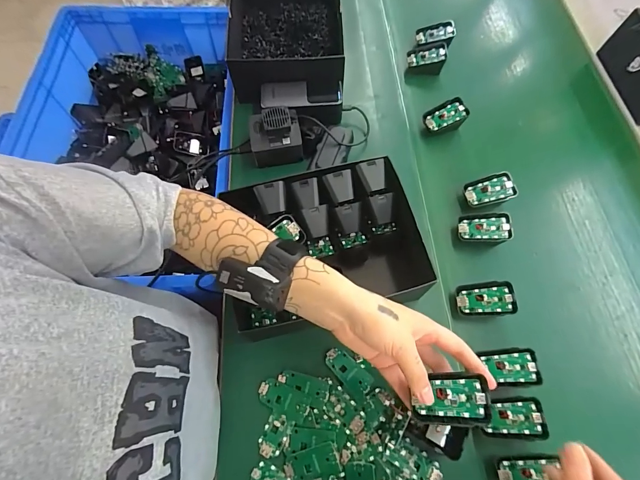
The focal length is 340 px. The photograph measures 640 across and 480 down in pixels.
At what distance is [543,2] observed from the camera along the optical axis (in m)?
1.07

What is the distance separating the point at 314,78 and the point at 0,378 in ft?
1.78

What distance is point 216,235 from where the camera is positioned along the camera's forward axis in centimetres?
34.1

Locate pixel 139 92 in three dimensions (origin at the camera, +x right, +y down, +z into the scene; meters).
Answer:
(-0.405, -0.331, 0.762)

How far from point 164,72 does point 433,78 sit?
66.5cm

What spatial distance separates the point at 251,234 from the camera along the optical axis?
344mm

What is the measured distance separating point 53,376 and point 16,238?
9.4 cm

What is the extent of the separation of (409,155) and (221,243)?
1.266ft

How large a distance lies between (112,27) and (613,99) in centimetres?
106.4

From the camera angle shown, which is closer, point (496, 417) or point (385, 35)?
point (496, 417)

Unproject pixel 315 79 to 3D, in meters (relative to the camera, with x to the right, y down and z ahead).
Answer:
(-0.007, -0.270, 0.569)

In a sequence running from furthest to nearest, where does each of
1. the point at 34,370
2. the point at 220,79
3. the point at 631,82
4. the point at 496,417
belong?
the point at 220,79, the point at 631,82, the point at 496,417, the point at 34,370

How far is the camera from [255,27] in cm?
65.9

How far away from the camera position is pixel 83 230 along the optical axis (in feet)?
0.86

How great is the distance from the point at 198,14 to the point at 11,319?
2.658ft

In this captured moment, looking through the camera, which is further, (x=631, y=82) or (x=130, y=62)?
(x=130, y=62)

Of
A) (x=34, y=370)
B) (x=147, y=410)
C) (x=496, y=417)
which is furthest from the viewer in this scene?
(x=496, y=417)

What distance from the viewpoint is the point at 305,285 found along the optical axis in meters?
0.32

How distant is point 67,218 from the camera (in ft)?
0.81

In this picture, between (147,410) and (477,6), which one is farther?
(477,6)

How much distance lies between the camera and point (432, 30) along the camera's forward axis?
2.140 feet

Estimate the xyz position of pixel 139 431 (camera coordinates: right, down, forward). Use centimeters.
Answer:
(-12.2, 13.0, 22.9)

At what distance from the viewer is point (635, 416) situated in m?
0.42
